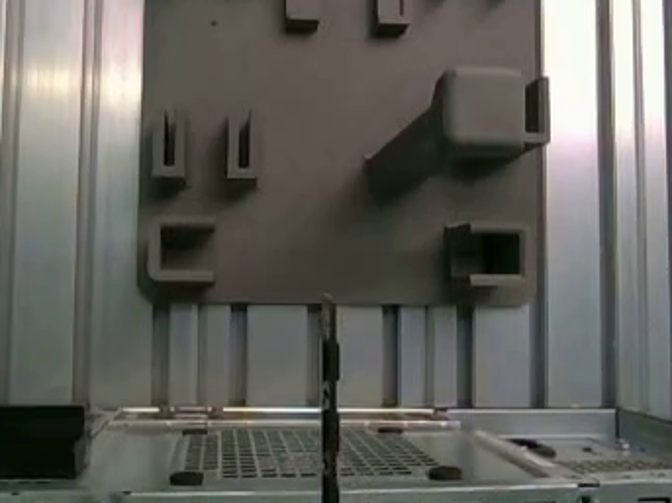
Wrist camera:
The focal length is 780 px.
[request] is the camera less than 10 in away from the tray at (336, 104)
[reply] no
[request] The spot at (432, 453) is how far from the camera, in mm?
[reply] approximately 285 mm
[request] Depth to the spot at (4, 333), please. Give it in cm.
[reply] approximately 37.5 cm
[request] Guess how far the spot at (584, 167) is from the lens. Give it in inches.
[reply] approximately 16.8 in
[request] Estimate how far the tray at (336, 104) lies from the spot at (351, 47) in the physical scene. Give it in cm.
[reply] approximately 3.1 cm
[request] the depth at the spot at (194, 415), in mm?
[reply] approximately 364 mm
